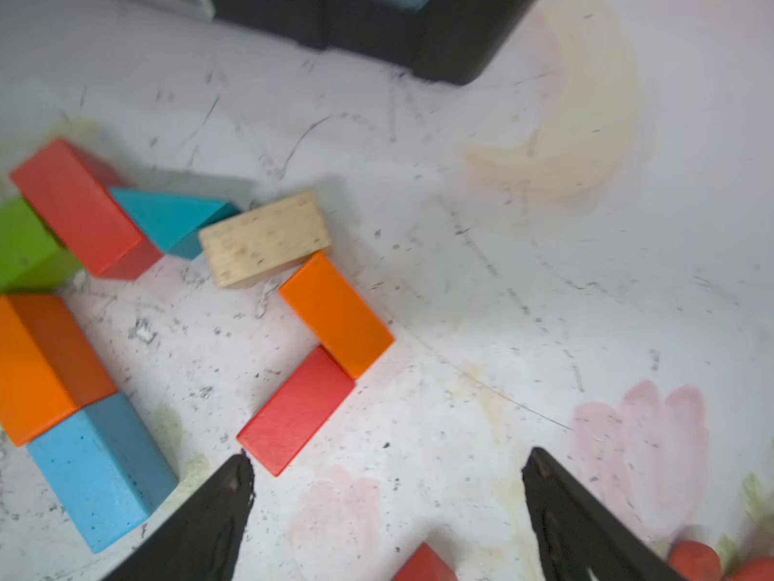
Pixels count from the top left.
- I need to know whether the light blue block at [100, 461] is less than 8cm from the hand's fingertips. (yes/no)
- no
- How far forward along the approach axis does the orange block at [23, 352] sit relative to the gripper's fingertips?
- 5.6cm
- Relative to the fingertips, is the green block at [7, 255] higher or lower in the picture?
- higher
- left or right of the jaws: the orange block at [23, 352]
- left
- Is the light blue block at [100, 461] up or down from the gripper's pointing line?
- down
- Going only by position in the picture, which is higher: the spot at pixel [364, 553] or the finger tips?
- the finger tips
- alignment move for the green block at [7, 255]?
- left 17.5cm, up 3.3cm
